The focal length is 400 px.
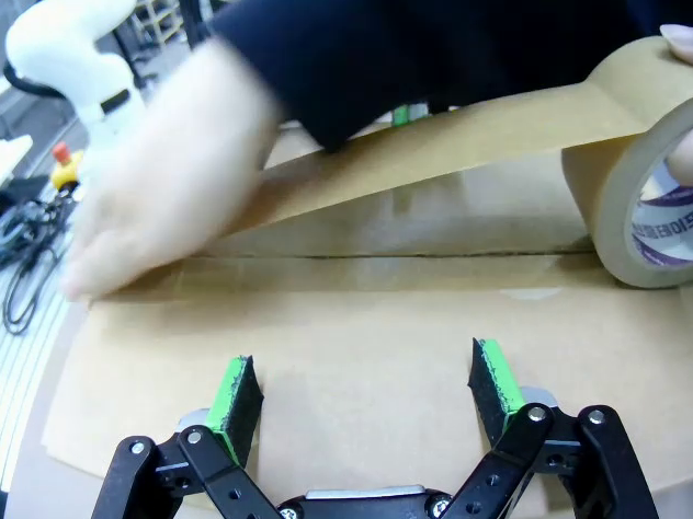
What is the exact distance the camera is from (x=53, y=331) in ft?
1.557

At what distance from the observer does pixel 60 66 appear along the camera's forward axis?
0.392 metres

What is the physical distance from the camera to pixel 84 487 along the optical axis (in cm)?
21.8

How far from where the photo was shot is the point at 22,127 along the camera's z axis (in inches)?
99.36

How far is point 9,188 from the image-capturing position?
0.785m

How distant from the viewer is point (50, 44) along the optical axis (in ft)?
1.157

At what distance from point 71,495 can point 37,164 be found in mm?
2917

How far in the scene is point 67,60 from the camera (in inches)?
15.49

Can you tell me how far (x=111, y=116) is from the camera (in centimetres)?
51.2

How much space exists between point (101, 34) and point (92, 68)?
7.5 cm

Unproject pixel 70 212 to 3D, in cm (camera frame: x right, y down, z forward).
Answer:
(-51.5, -8.9, 62.1)

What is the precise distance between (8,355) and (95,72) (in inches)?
17.76

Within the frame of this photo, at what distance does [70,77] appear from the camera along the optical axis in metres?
0.421

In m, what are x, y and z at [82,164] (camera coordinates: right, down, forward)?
(-0.468, -0.171, 0.590)

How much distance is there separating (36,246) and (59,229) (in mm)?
56

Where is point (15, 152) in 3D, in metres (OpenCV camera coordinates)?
(-0.748, -0.247, 0.661)

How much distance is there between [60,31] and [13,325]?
458mm
